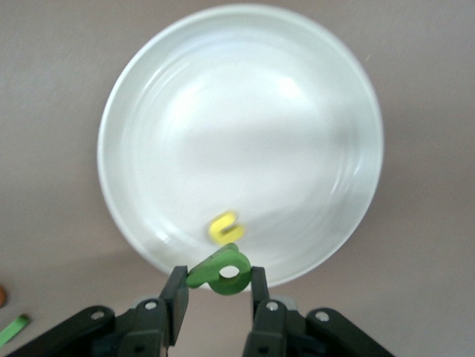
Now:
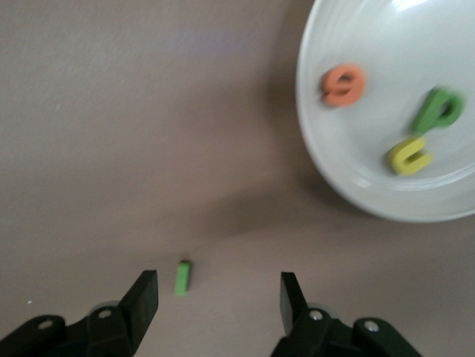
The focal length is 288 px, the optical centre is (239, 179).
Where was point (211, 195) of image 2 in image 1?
[40, 251]
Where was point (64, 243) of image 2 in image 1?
out of view
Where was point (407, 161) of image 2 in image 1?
[221, 233]
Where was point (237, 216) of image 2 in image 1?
[66, 273]
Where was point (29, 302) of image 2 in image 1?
out of view
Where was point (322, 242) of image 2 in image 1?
hidden
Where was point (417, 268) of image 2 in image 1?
[249, 331]
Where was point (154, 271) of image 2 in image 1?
on the gripper
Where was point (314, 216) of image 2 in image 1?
[143, 276]
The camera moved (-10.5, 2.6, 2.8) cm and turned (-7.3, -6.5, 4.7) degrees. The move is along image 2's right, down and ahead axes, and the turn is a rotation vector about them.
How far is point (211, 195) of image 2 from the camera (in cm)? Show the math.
In image 1: (40, 251)
Lens distortion: small
With the camera's turn undone = (40, 251) rotated by (7.3, 6.5, -4.7) degrees = (93, 223)
Disparity in x = 93 - 211 = -118 px
Pixels from centre = 93 - 239 = -146 px
Depth = (focal length * move right - pixels from centre * move ahead) / disparity = (288 * (-10.5) - (-146) * 2.8) / (-118) = (-3024 - (-408.8)) / (-118) = -2615.2 / (-118) = 22.2 cm
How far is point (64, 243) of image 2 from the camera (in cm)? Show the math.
In image 1: out of view, so can't triangulate
Depth by eye ~ 22.8 cm
